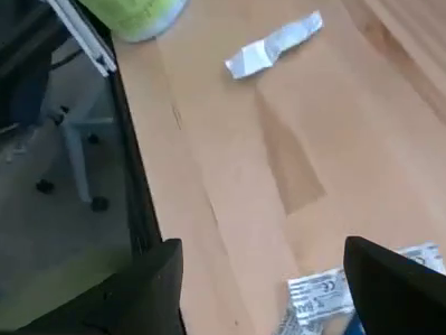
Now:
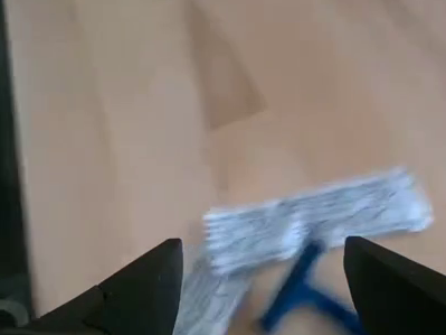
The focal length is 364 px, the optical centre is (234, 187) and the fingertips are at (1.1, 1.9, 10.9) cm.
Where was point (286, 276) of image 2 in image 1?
[347, 324]
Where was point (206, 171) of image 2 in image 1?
[287, 248]
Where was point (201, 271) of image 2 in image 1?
[291, 320]
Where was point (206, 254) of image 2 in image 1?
[293, 309]
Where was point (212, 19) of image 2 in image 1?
[279, 114]
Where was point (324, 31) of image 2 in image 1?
[369, 121]
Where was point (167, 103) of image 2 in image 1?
[253, 192]
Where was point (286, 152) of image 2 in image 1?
[344, 230]
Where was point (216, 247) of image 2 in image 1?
[300, 303]
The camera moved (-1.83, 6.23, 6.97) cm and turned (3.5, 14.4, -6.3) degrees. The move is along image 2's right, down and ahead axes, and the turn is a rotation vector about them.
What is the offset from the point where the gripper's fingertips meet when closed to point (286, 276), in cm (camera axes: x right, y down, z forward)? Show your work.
In image 1: (347, 324)
Lens distortion: small
Corrected for the turn = (347, 324) rotated by (-3.5, -14.4, 6.3) degrees = (237, 351)
Shift in y = 351 - 276 = 75 px
Pixels from centre = 351 - 187 = 164 px
Depth = (focal length × move down - pixels from centre × move ahead) / shift = (364 × 6.23 - 164 × 6.97) / 75 = (2267.72 - 1143.08) / 75 = 1124.64 / 75 = 15.0 cm
Right of the camera = (x - centre x) × depth / focal length = (286 - 234) × 15.0 / 364 = 2.1 cm
Down from the camera = (y - centre y) × depth / focal length = (276 - 187) × 15.0 / 364 = 3.7 cm
From the fingertips = (right, down, depth) - fingertips = (2.1, 3.7, 15.0) - (1.1, 1.9, 10.9) = (1.0, 1.8, 4.1) cm
Is that point where the fingertips would close? no
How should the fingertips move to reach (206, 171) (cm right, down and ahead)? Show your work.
In image 1: (287, 248)
Lens distortion: small
Corrected for the turn = (287, 248) rotated by (-3.5, -14.4, 6.3) degrees = (187, 271)
Shift in y = 271 - 171 = 100 px
Pixels from centre = 271 - 187 = 84 px
Depth = (focal length × move down - pixels from centre × move ahead) / shift = (364 × 6.23 - 84 × 6.97) / 100 = (2267.72 - 585.48) / 100 = 1682.24 / 100 = 16.8 cm
Right of the camera = (x - centre x) × depth / focal length = (206 - 234) × 16.8 / 364 = -1.3 cm
Down from the camera = (y - centre y) × depth / focal length = (171 - 187) × 16.8 / 364 = -0.7 cm
From the fingertips = (right, down, depth) - fingertips = (-1.3, -0.7, 16.8) - (1.1, 1.9, 10.9) = (-2.4, -2.6, 5.9) cm
Is that point where the fingertips would close? no
